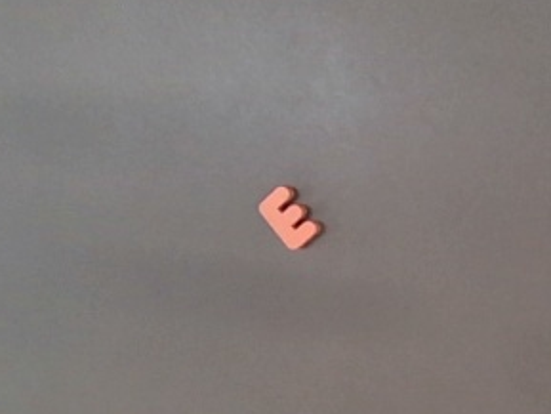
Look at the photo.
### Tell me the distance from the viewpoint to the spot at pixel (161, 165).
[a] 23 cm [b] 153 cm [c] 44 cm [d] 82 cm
[c]

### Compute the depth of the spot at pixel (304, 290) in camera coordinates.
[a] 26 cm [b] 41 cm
[b]

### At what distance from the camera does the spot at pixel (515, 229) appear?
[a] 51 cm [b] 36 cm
[b]

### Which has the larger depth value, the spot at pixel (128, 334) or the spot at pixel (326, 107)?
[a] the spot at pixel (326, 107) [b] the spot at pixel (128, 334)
[b]

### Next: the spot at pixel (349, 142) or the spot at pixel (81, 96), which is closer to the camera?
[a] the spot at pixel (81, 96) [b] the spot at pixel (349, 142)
[b]

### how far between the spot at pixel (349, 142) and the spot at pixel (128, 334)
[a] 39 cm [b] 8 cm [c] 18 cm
[c]

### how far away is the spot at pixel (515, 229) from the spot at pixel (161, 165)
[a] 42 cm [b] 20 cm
[b]

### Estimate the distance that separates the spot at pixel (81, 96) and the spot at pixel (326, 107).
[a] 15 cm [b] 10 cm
[a]

